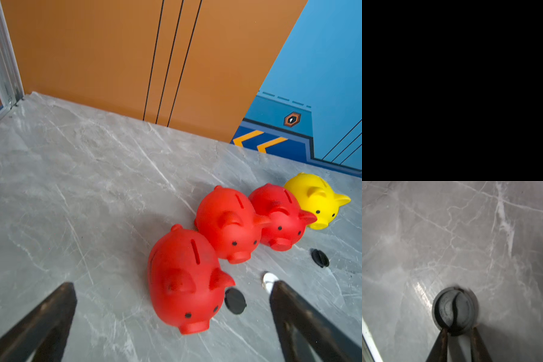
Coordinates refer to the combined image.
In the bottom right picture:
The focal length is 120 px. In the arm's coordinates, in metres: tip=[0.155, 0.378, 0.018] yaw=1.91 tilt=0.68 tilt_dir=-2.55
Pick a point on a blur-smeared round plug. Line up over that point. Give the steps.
Blur-smeared round plug: pixel (464, 308)
Going straight down, the gripper lands at: (460, 333)
Offset right in the image ≈ 0.002 m
Offset up in the image ≈ 0.018 m
Image right, in the arm's axes = (cos(yaw), sin(yaw)) = (cos(1.91), sin(1.91)) = (-0.333, 0.943)
Image up, in the arm's axes = (-sin(yaw), cos(yaw)) = (-0.943, -0.333)
Move = offset right × image right + offset up × image up = 0.002 × (-0.333, 0.943) + 0.018 × (-0.943, -0.333) = (-0.018, -0.004) m
New position = tip + move = (0.155, 0.378) + (-0.018, -0.004) = (0.137, 0.374) m
Distance to move = √((-0.018)² + (-0.004)²) = 0.018 m
Lined up to begin with (within 0.02 m)? 0.018 < 0.02, so yes
